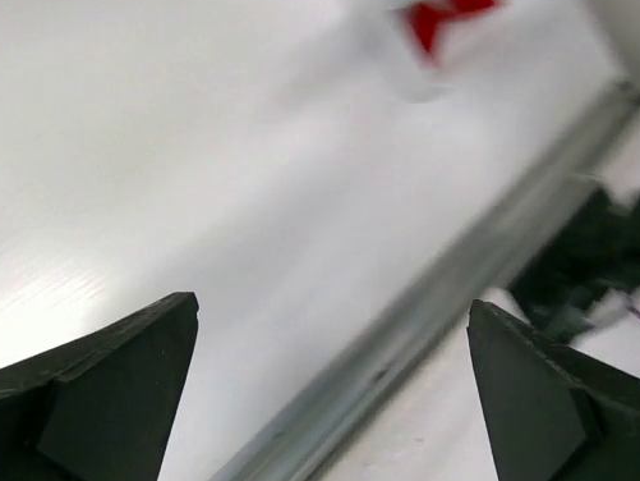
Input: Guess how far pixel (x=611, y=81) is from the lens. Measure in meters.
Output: Approximately 0.616 meters
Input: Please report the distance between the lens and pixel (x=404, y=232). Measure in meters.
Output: Approximately 0.477 meters
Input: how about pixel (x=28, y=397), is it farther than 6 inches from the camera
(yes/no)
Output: No
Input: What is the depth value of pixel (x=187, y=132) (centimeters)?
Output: Approximately 41.4 centimeters
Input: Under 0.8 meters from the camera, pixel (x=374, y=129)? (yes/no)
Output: Yes
